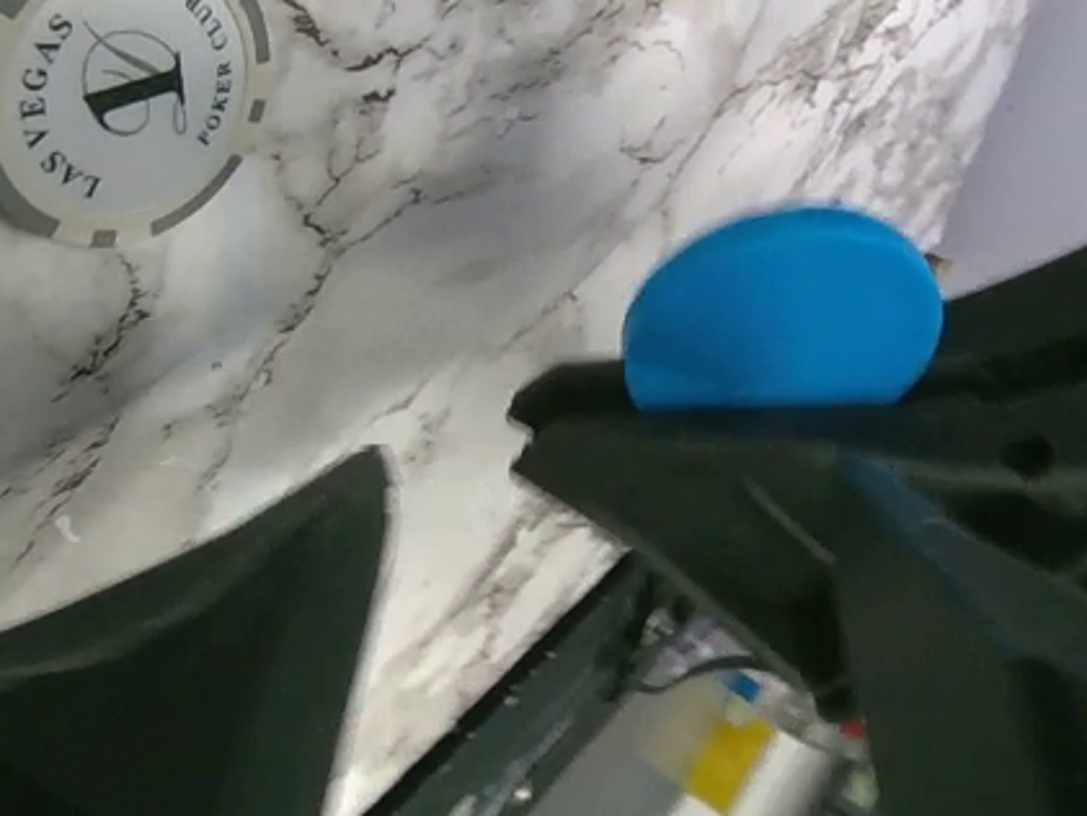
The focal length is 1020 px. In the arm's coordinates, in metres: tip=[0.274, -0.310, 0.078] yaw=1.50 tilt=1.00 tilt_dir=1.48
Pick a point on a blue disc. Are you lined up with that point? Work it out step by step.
Blue disc: at (786, 311)
Going straight down, the gripper lands at: (306, 312)
Gap right in the picture ≈ 0.032 m
Gap up in the picture ≈ 0.014 m
Picture right, in the arm's axes = (cos(yaw), sin(yaw)) = (cos(1.50), sin(1.50)) = (0.071, 0.997)
Picture up, in the arm's axes = (-sin(yaw), cos(yaw)) = (-0.997, 0.071)
Move = gap right × picture right + gap up × picture up = 0.032 × (0.071, 0.997) + 0.014 × (-0.997, 0.071) = (-0.012, 0.033) m
Target = tip + move = (0.274, -0.310) + (-0.012, 0.033) = (0.262, -0.277) m
Length of the move = √((-0.012)² + 0.033²) = 0.035 m
Lined up (within 0.02 m)? 0.035 ≥ 0.02, so no
